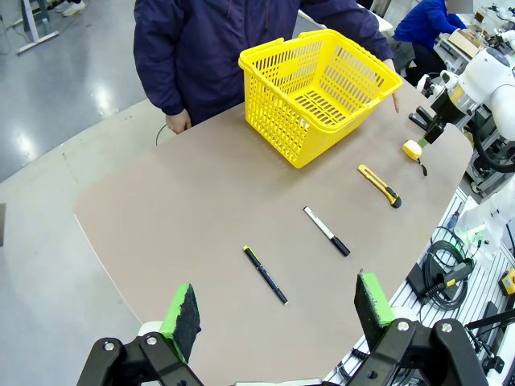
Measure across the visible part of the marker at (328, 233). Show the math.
Physical size ≈ 13.7 cm
Edges: (304, 207), (348, 254)
Size in the image = sqrt((348 - 304)^2 + (254 - 207)^2) = 64 px
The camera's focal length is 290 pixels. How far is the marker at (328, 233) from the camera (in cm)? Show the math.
Depth = focal length * physical size / size in the image = 290 * 13.7 / 64 = 62.1 cm
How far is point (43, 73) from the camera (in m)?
1.87
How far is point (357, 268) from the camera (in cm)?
57.4
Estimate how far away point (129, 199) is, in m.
0.56
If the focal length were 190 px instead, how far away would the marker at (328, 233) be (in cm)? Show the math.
Depth = focal length * physical size / size in the image = 190 * 13.7 / 64 = 40.7 cm
